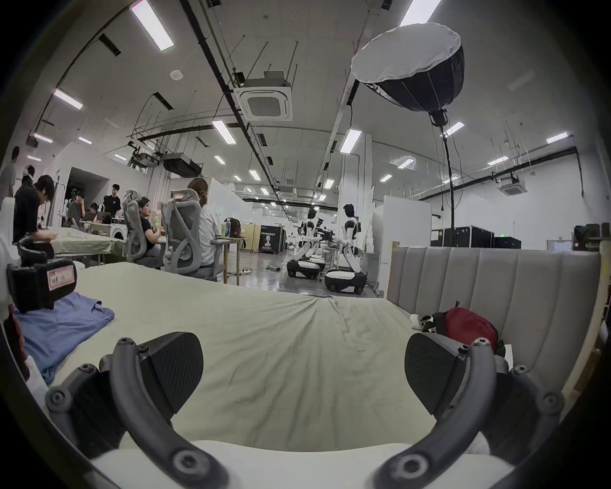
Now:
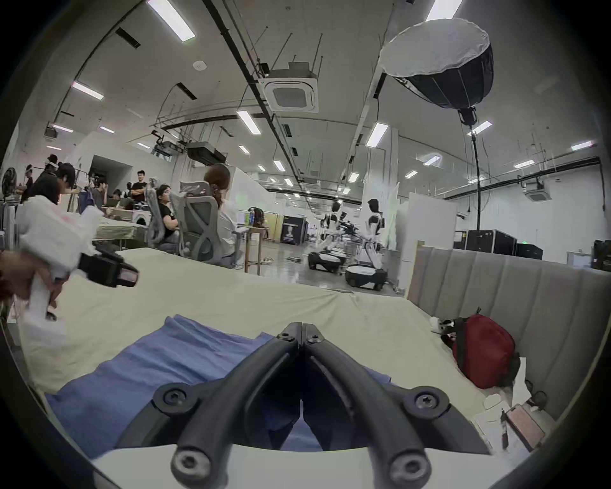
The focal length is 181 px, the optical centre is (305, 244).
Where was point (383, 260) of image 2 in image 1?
[362, 263]
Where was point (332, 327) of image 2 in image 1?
[312, 332]
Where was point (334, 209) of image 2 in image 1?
[311, 216]
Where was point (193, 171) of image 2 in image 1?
[169, 182]
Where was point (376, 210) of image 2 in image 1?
[352, 215]
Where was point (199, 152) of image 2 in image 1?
[175, 164]
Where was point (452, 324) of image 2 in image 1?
[431, 319]
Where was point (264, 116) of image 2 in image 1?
[239, 125]
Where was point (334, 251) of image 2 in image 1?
[313, 258]
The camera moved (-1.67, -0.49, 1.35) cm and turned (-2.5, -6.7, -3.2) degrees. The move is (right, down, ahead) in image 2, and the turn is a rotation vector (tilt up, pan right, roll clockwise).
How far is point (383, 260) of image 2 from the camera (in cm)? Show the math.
In image 1: (362, 263)
Lens distortion: small
Without the rotation = (362, 263) rotated by (2.5, 6.7, 3.2) degrees = (385, 260)
Shift in x = 385 − 383 = 2 px, too small to triangulate
Estimated depth ≈ 358.3 cm
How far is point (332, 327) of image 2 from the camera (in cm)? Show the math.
In image 1: (312, 332)
Lens distortion: too large to triangulate
Estimated depth ≈ 58.7 cm
